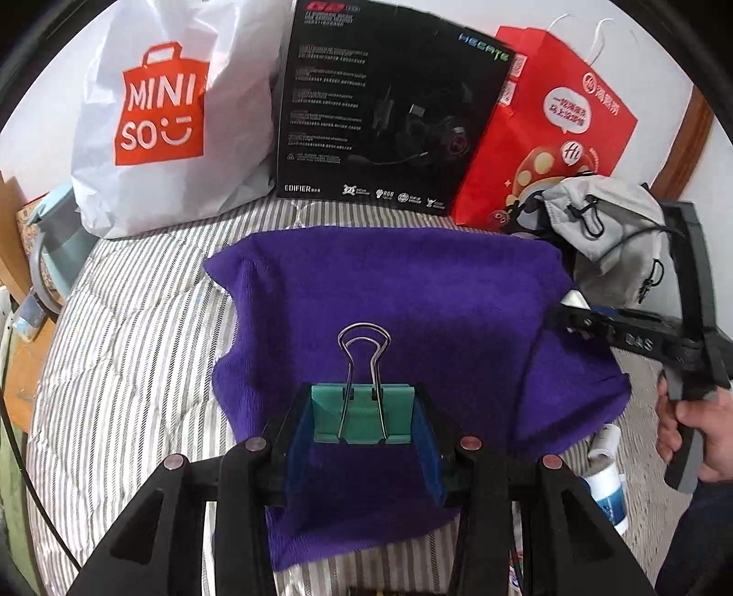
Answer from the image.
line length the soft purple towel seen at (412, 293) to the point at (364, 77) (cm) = 20.8
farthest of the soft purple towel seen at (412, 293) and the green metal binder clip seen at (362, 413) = soft purple towel
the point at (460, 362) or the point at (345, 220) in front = point at (460, 362)
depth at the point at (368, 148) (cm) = 25.0
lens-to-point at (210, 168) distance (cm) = 19.4
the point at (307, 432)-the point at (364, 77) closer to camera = point at (307, 432)
